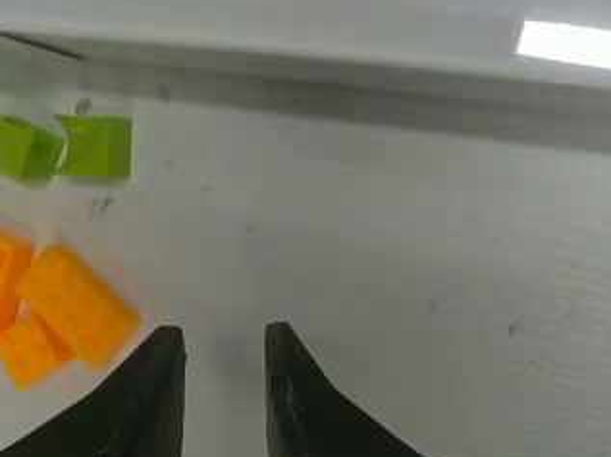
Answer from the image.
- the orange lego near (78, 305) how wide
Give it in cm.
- About 1.8 cm across.
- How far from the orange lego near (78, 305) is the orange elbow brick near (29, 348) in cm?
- approx 2.0 cm
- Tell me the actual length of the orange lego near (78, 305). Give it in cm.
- 3.2 cm.
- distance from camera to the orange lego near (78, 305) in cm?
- Depth: 20.0 cm.
